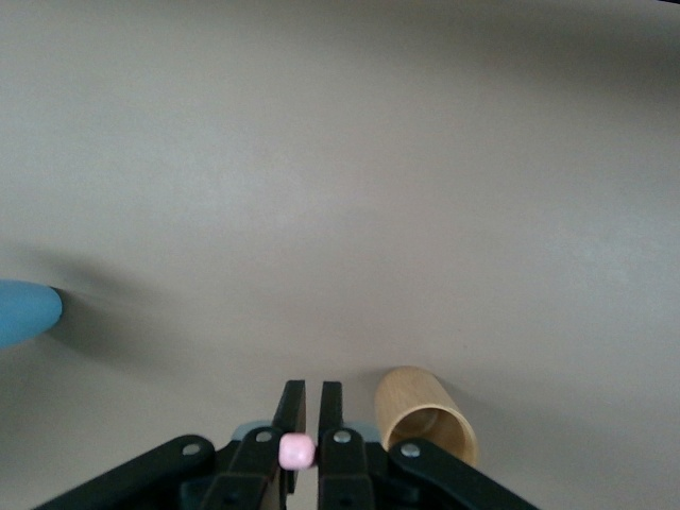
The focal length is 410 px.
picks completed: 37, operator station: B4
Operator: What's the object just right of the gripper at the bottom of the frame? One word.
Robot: Cup
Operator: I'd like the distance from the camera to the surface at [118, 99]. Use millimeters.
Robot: 487 millimeters
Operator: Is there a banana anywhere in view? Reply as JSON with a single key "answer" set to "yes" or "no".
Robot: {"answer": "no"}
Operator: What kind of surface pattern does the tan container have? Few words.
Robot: Light wood grain
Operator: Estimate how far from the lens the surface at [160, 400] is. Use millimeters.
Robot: 483 millimeters
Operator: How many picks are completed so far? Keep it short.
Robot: 37 picks
